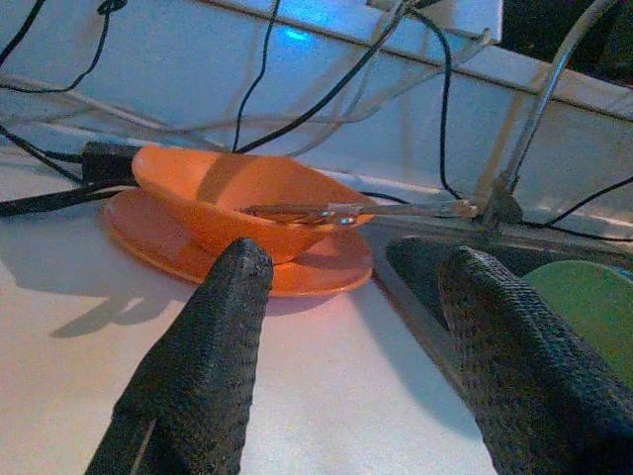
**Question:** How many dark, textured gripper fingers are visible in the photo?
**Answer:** There are two dark gripper fingers visible.

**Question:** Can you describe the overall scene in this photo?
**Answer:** An orange bowl sits on an orange plate on a pale countertop, with a thin utensil-like object reaching across the bowl toward the base of a faucet. To the right is a sink with a round green item in it, and several cables run along the wall behind. Dark, textured gripper fingers reach in from the bottom of the view.

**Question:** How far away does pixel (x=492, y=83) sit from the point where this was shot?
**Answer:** approx. 53.6 cm

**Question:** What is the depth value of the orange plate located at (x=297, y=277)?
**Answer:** approx. 31.2 cm

